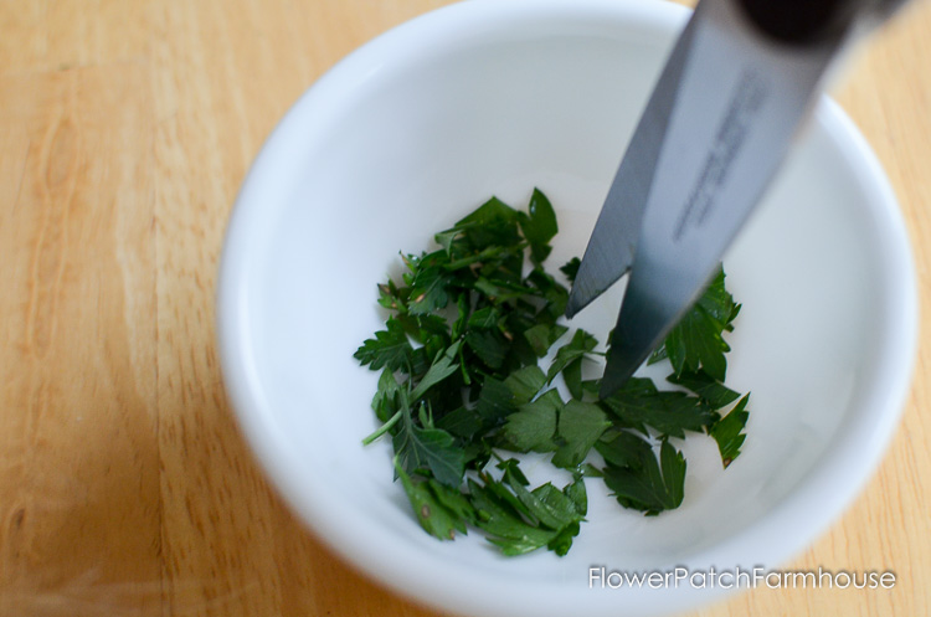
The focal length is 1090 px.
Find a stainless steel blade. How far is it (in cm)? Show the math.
Pixel: (628, 189)
Opposite edges: (571, 315), (693, 20)
Apparent span = √((693 - 571)² + (315 - 20)²) = 319 px
True span ≈ 6.5 cm
Depth = focal length · true span / apparent span = 1090 · 6.5 / 319 = 22.2 cm
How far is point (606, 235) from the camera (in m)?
0.227
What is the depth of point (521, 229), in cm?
26.4
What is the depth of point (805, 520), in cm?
18.9
